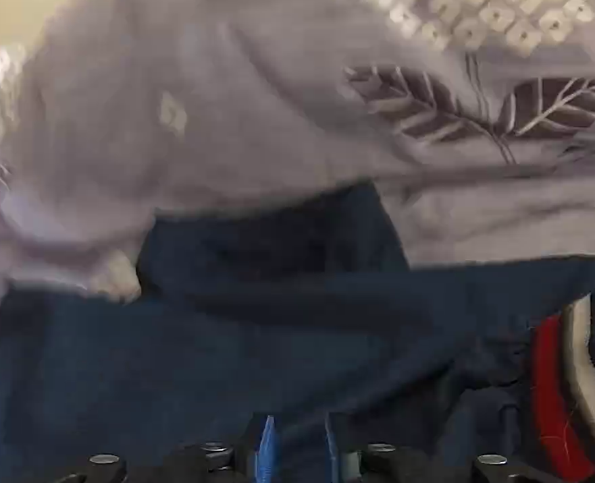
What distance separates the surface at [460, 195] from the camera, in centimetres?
37.1

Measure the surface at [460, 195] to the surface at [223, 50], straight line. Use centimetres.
21.4

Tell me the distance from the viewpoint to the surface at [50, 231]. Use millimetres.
466

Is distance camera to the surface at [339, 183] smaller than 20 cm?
No

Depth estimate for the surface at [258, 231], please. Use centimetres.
38.3

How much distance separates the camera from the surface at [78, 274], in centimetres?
46.9

